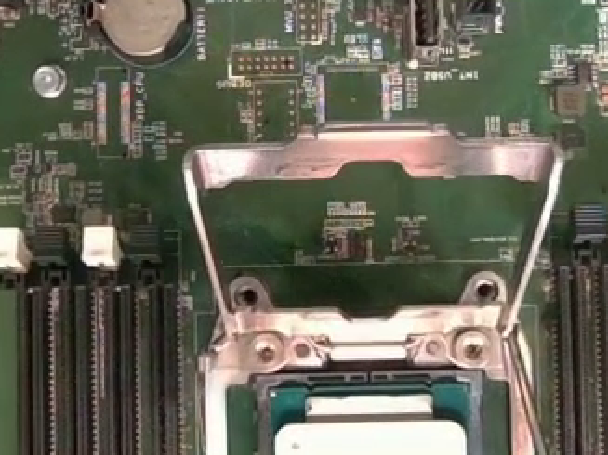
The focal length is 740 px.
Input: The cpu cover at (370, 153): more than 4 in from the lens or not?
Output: yep
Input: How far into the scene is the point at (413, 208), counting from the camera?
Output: 6.8 in
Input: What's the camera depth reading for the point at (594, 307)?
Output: 6.6 in
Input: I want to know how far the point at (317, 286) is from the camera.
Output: 6.8 in
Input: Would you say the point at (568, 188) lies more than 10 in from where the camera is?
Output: nope
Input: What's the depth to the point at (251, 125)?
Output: 6.9 in
